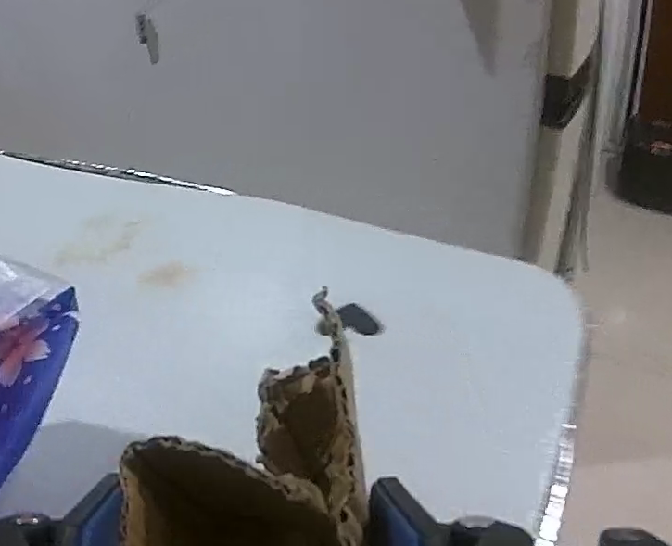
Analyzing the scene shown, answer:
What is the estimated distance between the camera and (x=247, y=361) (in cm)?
27.6

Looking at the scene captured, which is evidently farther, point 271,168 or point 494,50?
point 271,168

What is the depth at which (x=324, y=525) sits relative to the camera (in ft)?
0.40

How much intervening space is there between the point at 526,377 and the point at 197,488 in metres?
0.17

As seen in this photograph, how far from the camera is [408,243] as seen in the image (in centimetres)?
35.8

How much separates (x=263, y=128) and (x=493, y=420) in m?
0.80

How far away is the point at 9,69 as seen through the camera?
1.14 metres

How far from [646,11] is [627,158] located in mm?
689

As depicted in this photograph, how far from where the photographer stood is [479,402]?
25.7 centimetres

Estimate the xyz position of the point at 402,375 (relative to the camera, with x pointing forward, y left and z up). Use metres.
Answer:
(0.271, -0.027, -0.040)

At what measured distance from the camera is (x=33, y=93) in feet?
3.74

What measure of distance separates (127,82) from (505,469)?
981 millimetres

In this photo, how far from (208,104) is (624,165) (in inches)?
62.89

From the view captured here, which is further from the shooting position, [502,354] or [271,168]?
[271,168]

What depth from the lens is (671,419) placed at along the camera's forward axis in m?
1.29

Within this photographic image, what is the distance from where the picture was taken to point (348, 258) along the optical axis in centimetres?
34.5

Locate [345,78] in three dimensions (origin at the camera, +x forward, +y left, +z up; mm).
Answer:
(899, -16, 260)

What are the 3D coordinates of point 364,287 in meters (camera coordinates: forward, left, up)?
(0.324, -0.014, -0.007)

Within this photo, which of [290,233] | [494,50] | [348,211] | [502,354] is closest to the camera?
[502,354]

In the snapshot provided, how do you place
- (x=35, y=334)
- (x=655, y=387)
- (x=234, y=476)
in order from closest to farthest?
(x=234, y=476) < (x=35, y=334) < (x=655, y=387)

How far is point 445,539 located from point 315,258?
25.2 cm

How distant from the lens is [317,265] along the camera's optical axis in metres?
0.34

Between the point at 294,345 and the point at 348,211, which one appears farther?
the point at 348,211
